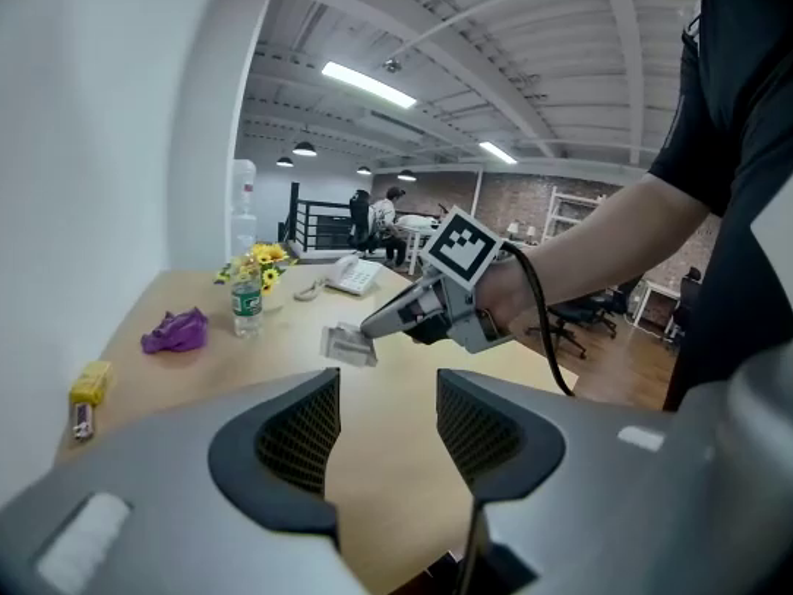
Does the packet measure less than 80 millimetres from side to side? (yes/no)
yes
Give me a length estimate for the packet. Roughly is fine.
67 millimetres or so.
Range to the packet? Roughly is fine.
I'd estimate 261 millimetres.
